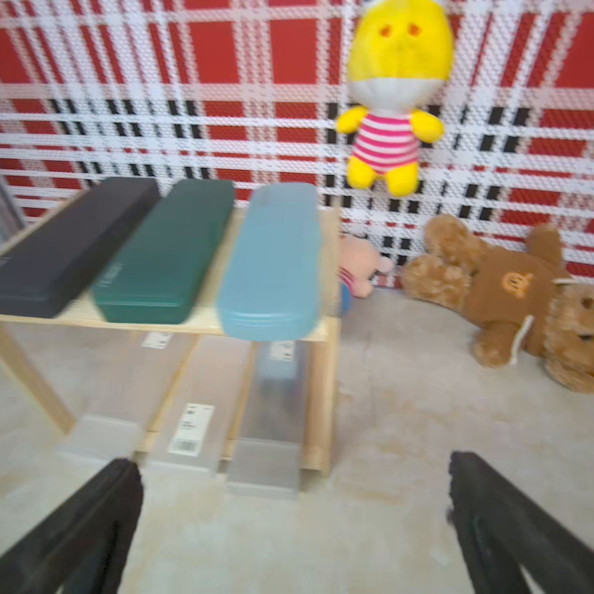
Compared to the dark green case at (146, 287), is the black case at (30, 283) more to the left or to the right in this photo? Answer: Left.
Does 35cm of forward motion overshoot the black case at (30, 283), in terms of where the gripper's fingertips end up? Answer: Yes.
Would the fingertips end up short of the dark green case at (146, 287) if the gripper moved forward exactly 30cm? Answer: No.
